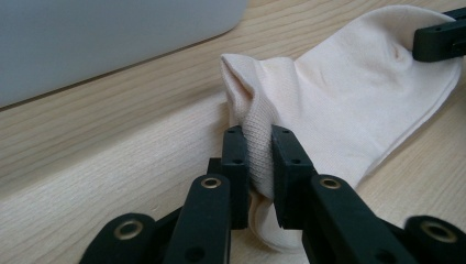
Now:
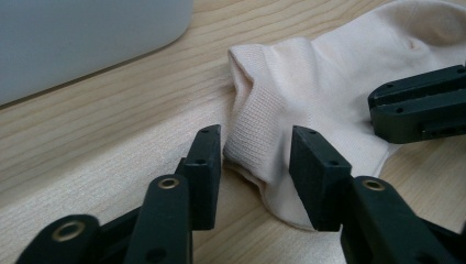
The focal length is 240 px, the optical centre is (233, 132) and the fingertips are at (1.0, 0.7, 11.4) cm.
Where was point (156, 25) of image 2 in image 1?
[224, 15]
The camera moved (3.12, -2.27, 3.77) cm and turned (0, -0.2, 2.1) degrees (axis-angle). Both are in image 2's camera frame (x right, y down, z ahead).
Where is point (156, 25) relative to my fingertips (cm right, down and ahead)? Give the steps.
Match in image 1: (224, 15)
Lens distortion: small
With the camera's turn undone = (224, 15) rotated by (0, 0.2, -2.1) degrees = (221, 15)
Disparity in x = 221 - 156 = 65 px
Pixels from centre = 221 - 233 = -12 px
Depth = (focal length * move right - pixels from centre * move ahead) / disparity = (240 * 3.12 - (-12) * 3.77) / 65 = (748.8 - (-45.24)) / 65 = 794.04 / 65 = 12.2 cm
Right of the camera = (x - centre x) * depth / focal length = (156 - 233) * 12.2 / 240 = -3.9 cm
Down from the camera = (y - centre y) * depth / focal length = (25 - 132) * 12.2 / 240 = -5.4 cm
Offset = (right, down, depth) - fingertips = (-3.9, -5.4, 12.2) - (1.0, 0.7, 11.4) = (-4.9, -6.1, 0.8) cm
If I closed now, would that point be between the fingertips? no
